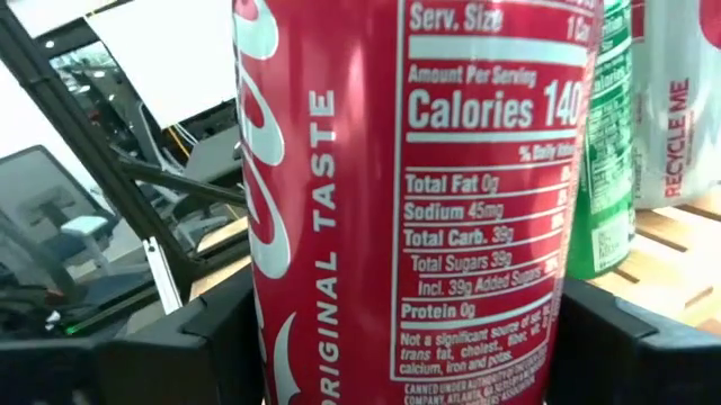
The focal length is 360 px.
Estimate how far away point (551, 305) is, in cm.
6.8
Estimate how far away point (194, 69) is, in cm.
281.1
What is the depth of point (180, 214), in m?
2.915
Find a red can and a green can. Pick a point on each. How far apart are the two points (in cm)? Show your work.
Red can: pixel (393, 192), depth: about 5.4 cm
Green can: pixel (603, 134), depth: about 13.6 cm
Gap in the image plane: about 8.8 cm
Depth gap = 13.6 - 5.4 = 8.2 cm
Distance = sqrt(gap in the image plane^2 + depth gap^2) = sqrt(8.8^2 + 8.2^2) = 12.0 cm
